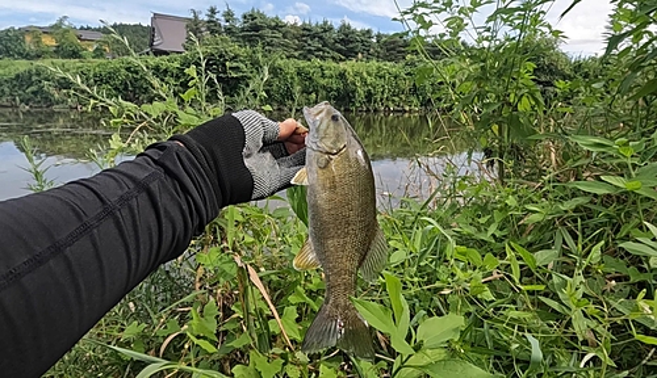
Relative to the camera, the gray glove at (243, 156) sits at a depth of 84.6 centimeters.
